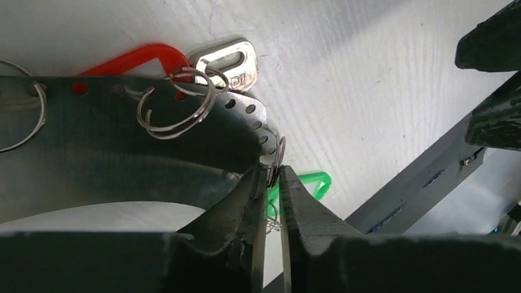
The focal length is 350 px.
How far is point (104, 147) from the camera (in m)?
0.104
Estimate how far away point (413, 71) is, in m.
0.185
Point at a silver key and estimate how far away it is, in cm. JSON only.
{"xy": [240, 70], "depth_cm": 11.8}
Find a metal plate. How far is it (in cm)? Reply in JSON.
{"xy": [92, 162], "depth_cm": 10.5}
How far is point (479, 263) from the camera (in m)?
0.032
